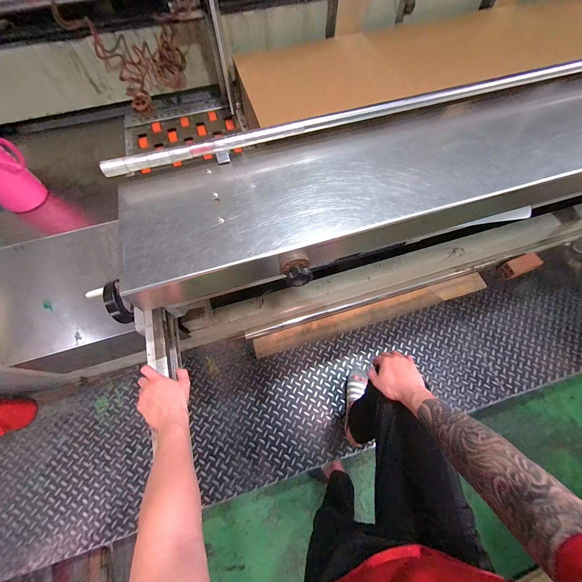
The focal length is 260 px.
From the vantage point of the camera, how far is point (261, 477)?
1.00m

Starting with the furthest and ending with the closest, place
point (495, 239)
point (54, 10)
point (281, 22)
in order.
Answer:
1. point (495, 239)
2. point (281, 22)
3. point (54, 10)

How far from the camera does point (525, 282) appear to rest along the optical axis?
4.181 feet

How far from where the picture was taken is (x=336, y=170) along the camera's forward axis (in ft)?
2.07

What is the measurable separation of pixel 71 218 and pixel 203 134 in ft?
1.61

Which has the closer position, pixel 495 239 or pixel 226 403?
pixel 226 403

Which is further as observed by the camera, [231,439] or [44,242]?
[231,439]

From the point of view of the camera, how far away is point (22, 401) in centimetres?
109.2

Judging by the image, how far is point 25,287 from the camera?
2.557ft

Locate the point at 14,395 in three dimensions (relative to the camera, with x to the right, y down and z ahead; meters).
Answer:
(-1.142, 0.431, 1.061)

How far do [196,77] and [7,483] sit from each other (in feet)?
5.79

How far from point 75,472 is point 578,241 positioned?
258.6 cm

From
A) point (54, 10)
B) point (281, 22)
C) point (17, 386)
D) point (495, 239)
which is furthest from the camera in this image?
point (495, 239)

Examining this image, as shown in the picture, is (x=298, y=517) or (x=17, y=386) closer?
(x=17, y=386)

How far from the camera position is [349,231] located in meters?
0.55

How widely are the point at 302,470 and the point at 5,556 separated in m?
1.16

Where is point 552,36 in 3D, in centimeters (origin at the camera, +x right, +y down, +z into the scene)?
(87.3, -84.6, 85.6)

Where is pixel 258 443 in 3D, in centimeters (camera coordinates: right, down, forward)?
(-13.1, 62.0, 104.7)

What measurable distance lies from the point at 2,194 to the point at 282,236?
0.77m

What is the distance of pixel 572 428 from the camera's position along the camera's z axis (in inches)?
54.04

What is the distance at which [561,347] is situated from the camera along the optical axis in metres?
1.17

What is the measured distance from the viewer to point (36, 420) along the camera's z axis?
112.8 centimetres

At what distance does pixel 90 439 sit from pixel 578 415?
243.3 cm
